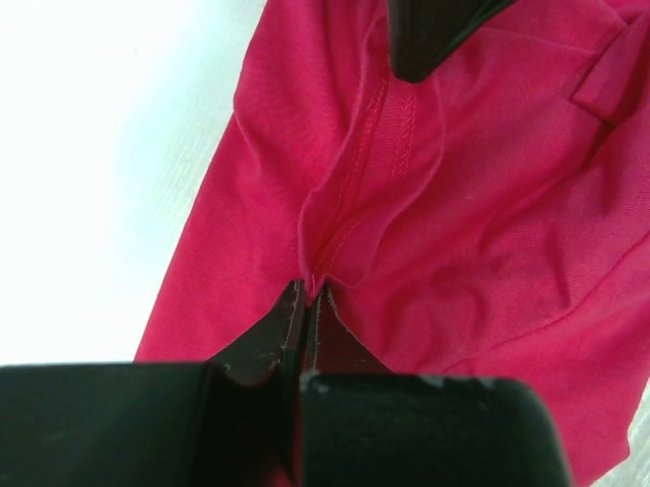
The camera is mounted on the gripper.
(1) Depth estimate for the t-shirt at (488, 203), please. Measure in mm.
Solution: 161 millimeters
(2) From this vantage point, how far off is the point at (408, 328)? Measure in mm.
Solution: 161 millimeters
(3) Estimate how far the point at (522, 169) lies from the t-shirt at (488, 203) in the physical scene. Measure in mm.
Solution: 19 millimeters
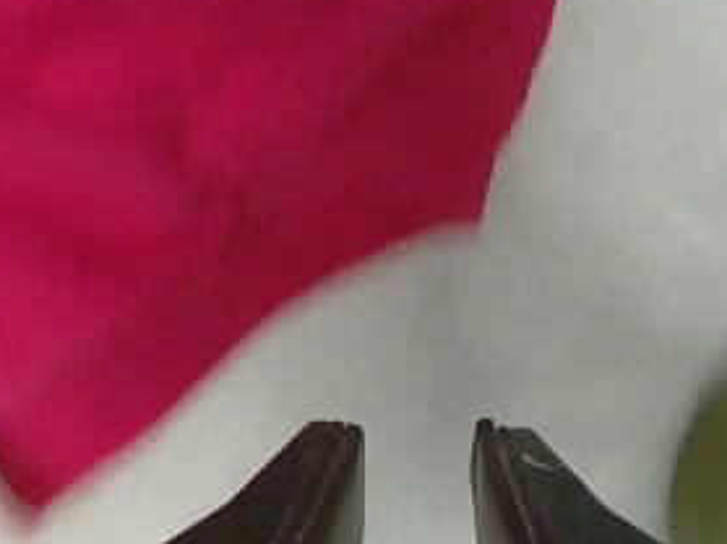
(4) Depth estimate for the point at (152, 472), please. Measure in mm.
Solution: 193 millimeters
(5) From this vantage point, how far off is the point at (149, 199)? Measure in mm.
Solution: 166 millimeters
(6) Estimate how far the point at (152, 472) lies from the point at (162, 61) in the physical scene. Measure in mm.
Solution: 77 millimeters
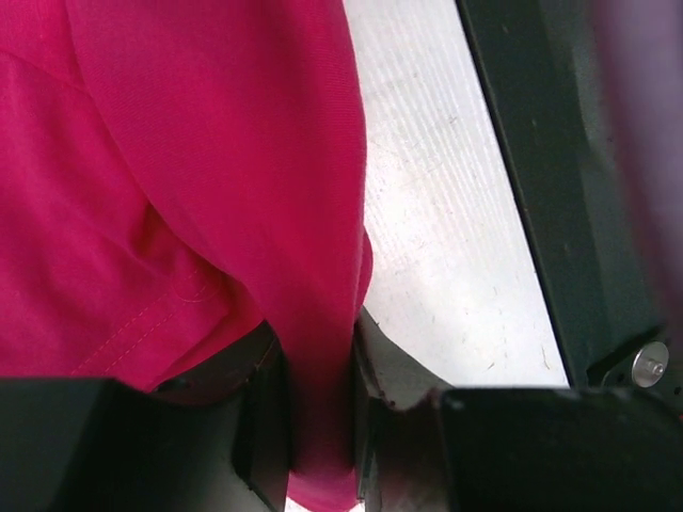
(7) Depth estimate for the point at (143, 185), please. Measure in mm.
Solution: 123 millimeters
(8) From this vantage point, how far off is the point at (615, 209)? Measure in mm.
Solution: 223 millimeters
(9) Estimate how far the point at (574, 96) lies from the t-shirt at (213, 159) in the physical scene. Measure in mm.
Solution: 177 millimeters
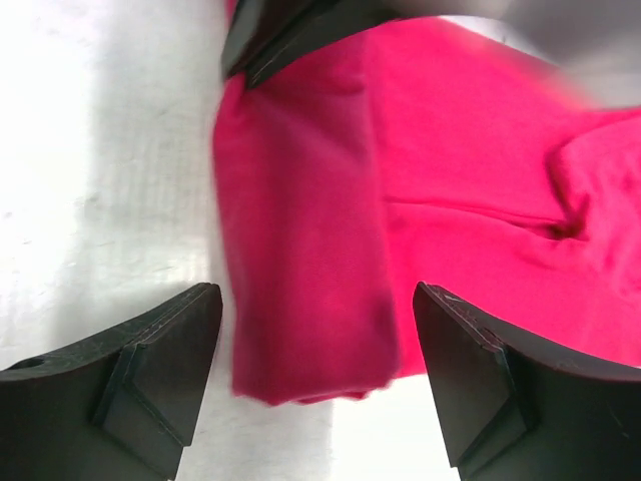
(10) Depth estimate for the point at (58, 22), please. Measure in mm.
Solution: 145 millimeters
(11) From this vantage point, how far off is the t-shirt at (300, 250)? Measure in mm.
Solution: 156 millimeters
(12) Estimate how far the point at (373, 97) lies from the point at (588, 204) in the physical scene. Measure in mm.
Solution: 177 millimeters
